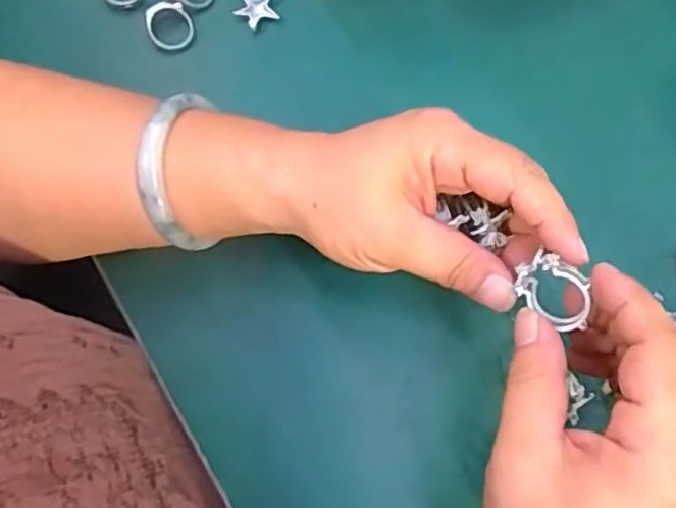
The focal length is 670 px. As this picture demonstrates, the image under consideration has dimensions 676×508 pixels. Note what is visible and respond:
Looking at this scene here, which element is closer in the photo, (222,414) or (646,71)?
(222,414)

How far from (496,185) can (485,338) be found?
0.359 ft

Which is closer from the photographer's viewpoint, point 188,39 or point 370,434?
point 370,434

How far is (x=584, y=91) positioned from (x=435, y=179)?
6.32 inches

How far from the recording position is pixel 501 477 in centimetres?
22.0

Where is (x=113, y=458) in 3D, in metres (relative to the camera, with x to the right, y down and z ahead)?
(-0.075, 0.070, 0.250)

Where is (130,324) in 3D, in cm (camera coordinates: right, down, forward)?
(-9.4, 3.2, 33.2)

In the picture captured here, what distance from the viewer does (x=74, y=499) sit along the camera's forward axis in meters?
0.226

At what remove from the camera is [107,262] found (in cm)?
33.1

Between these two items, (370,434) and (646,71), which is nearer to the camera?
(370,434)

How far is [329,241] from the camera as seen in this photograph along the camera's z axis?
0.869ft

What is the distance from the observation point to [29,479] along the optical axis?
21.9 centimetres

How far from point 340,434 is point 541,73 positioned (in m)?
0.220

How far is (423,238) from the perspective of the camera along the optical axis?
0.253 metres

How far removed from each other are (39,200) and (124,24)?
127mm

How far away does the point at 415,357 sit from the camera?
0.328 m

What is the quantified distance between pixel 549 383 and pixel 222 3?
0.271 metres

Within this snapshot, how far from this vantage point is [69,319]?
28.2cm

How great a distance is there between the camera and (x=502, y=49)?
367mm

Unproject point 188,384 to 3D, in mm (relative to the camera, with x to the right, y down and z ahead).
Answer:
(-67, 60, 330)

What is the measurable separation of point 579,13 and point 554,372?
0.793ft
